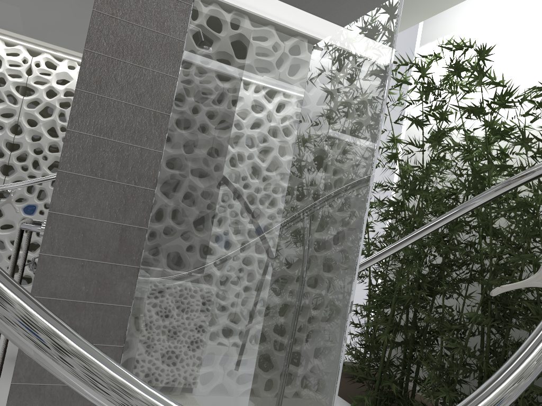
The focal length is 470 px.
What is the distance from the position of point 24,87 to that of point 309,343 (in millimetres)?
5728

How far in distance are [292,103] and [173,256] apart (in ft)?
2.42

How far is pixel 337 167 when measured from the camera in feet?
6.27

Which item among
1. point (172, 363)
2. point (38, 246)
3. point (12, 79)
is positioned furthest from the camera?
point (38, 246)

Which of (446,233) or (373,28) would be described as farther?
(446,233)

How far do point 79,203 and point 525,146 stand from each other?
3108mm

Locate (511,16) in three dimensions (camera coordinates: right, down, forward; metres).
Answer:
(2.66, -2.08, 5.21)

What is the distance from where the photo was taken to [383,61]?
200cm

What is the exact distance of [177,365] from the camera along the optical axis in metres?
1.64

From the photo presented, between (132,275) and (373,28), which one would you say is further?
(373,28)

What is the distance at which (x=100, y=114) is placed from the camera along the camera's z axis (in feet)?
5.02

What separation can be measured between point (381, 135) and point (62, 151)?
969 cm

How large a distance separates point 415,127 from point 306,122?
4.84 meters

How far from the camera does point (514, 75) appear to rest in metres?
5.01

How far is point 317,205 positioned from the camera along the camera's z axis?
1.87 meters

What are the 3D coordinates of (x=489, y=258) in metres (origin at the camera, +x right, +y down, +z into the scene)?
(1.95, 0.50, 4.20)

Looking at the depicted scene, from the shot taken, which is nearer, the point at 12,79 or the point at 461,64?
the point at 461,64

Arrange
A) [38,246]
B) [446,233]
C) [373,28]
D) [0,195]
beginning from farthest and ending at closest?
1. [38,246]
2. [0,195]
3. [446,233]
4. [373,28]

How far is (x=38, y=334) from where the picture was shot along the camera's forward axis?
614mm

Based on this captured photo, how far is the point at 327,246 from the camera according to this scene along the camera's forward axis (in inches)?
74.6

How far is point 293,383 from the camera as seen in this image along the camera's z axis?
6.02ft

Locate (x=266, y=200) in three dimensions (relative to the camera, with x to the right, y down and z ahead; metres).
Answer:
(-0.02, -0.01, 1.78)

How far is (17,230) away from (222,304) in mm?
767
